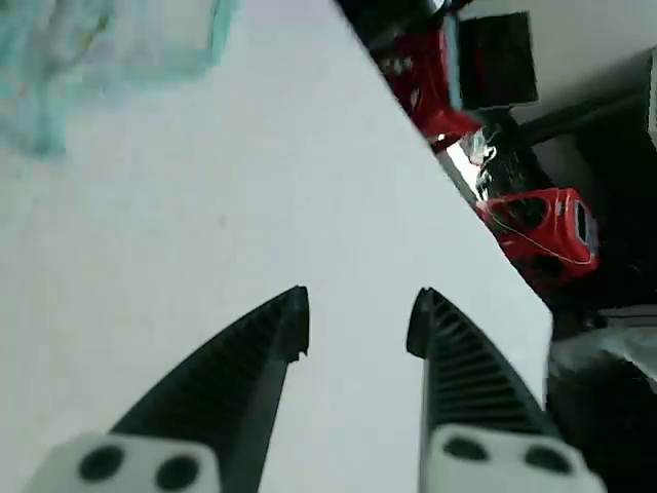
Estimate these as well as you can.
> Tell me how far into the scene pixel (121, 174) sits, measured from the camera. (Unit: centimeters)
27.3cm.
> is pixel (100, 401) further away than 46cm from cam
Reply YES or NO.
NO.
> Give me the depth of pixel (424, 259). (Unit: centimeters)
47.4cm.
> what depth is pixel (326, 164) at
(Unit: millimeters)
390mm.
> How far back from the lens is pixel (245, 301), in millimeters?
319mm.
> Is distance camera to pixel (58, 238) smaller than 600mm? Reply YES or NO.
YES.
